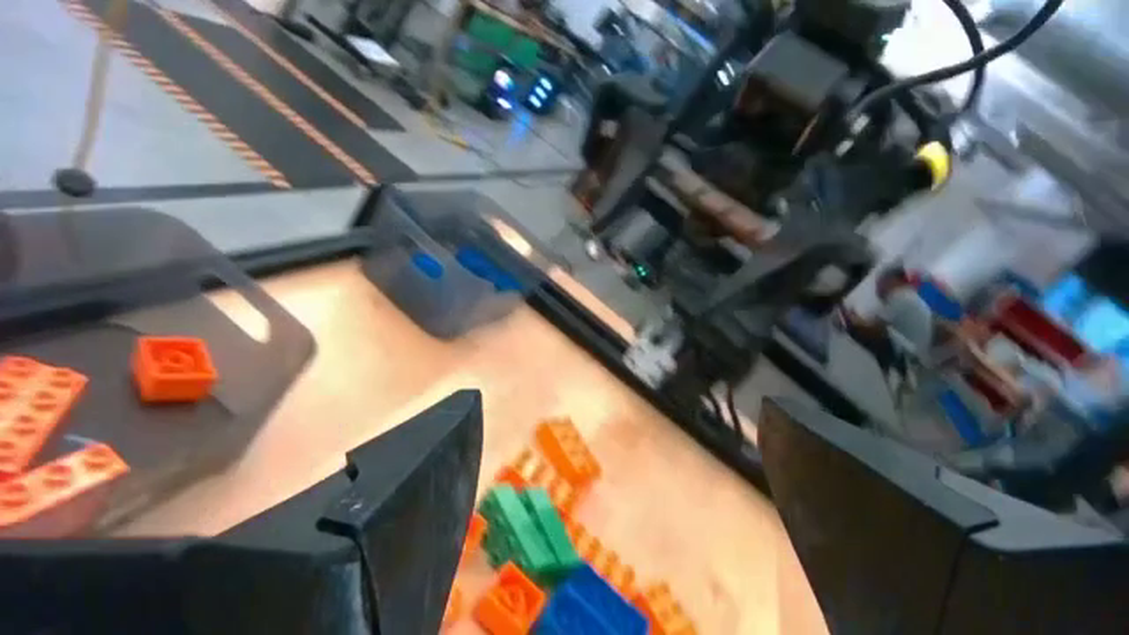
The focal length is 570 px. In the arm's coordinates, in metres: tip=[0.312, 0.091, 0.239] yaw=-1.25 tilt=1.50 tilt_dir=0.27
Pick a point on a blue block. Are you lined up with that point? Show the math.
Blue block: at (590, 609)
Going straight down, the gripper lands: below the picture
Offset right in the picture: about 0.146 m
Offset up in the picture: about 0.167 m
Picture right, in the arm's axes = (cos(yaw), sin(yaw)) = (cos(-1.25), sin(-1.25)) = (0.315, -0.949)
Picture up, in the arm's axes = (-sin(yaw), cos(yaw)) = (0.949, 0.315)
Move = offset right * picture right + offset up * picture up = 0.146 * (0.315, -0.949) + 0.167 * (0.949, 0.315) = (0.204, -0.086) m
Goal = tip + move = (0.312, 0.091) + (0.204, -0.086) = (0.516, 0.005) m
Distance to move = sqrt(0.204^2 + (-0.086)^2) = 0.221 m
Lined up (within 0.02 m)? 0.221 >= 0.02, so no
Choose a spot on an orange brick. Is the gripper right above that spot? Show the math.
Orange brick: at (558, 438)
Going straight down, the gripper lands: below the picture
Offset right in the picture: about 0.116 m
Offset up in the picture: about 0.327 m
Picture right, in the arm's axes = (cos(yaw), sin(yaw)) = (cos(-1.25), sin(-1.25)) = (0.315, -0.949)
Picture up, in the arm's axes = (-sin(yaw), cos(yaw)) = (0.949, 0.315)
Move = offset right * picture right + offset up * picture up = 0.116 * (0.315, -0.949) + 0.327 * (0.949, 0.315) = (0.347, -0.007) m
Goal = tip + move = (0.312, 0.091) + (0.347, -0.007) = (0.659, 0.084) m
Distance to move = sqrt(0.347^2 + (-0.007)^2) = 0.347 m
Lined up (within 0.02 m)? 0.347 >= 0.02, so no
